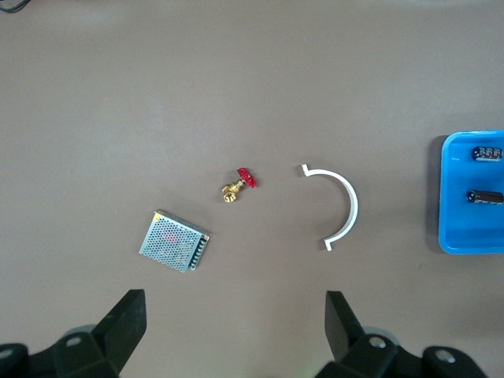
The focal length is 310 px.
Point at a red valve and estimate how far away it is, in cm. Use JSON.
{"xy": [244, 172], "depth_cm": 64.3}
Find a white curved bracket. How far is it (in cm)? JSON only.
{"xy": [309, 172], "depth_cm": 65.2}
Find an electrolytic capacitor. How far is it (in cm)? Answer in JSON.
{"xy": [475, 197], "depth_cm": 64.8}
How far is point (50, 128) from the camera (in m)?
0.67
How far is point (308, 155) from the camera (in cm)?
67.1
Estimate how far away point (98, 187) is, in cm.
68.4
